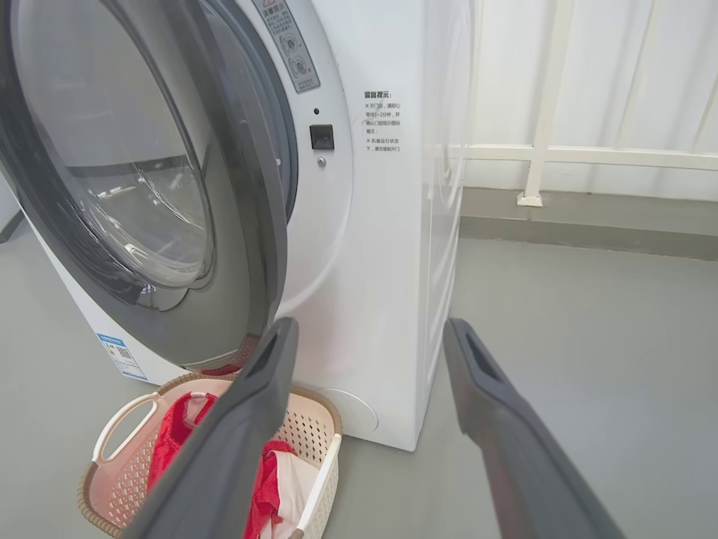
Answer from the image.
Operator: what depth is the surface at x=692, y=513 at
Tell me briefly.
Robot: It's 41.5 cm away.
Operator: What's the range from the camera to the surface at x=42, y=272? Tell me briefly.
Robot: I'd say 110.1 cm.
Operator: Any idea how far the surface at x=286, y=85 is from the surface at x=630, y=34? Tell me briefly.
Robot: My estimate is 93.7 cm.
